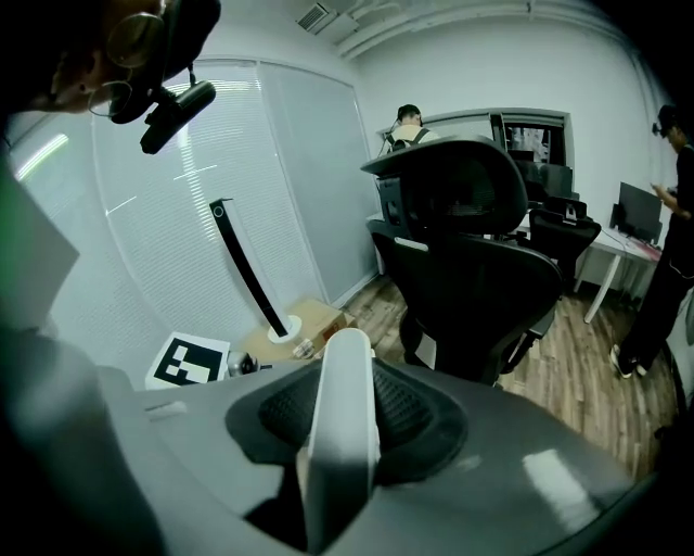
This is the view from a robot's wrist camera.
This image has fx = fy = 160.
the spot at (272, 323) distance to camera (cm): 90.1
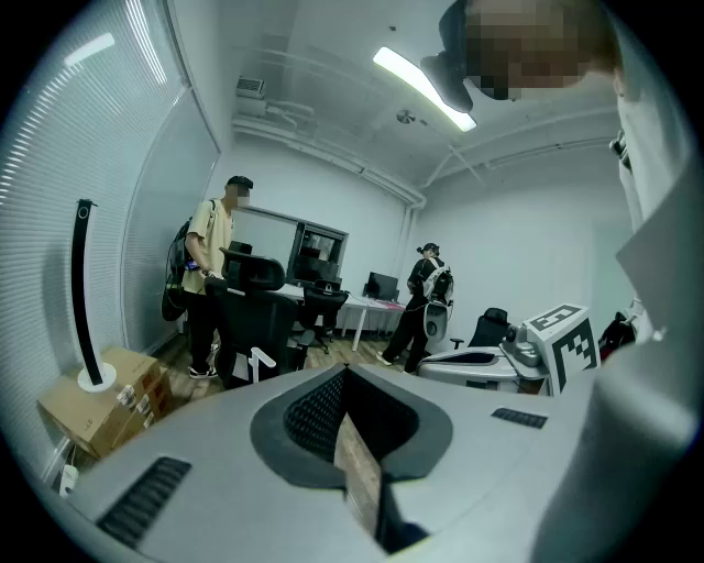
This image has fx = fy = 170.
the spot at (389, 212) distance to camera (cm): 304.8
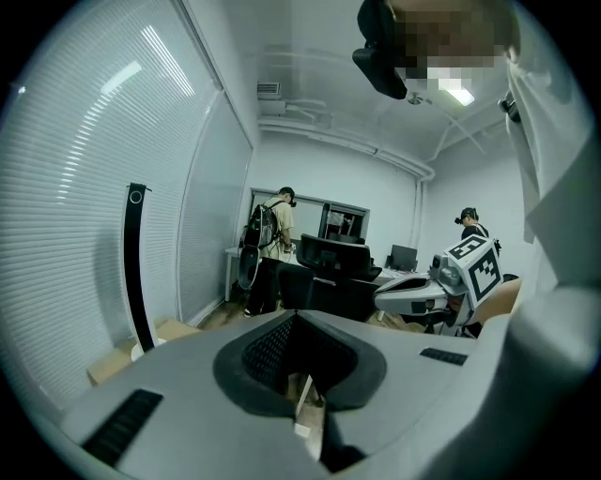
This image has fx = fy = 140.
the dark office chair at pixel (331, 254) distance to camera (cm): 51.1
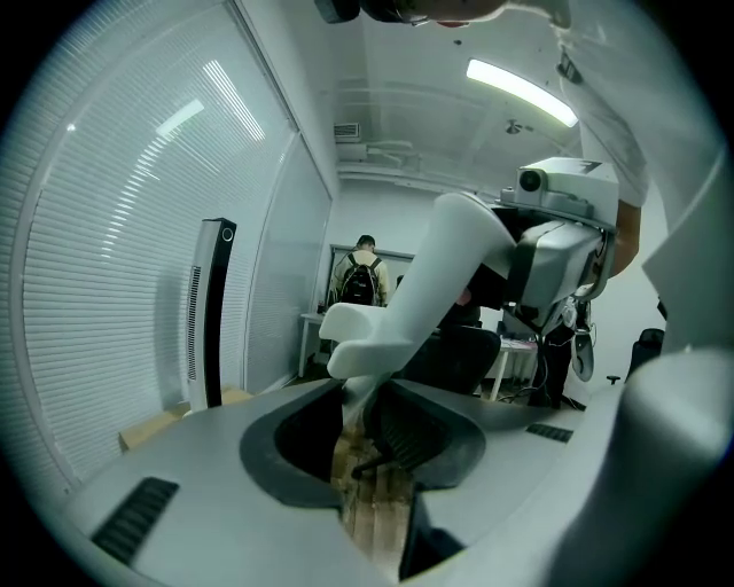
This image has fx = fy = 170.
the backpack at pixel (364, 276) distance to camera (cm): 152.5
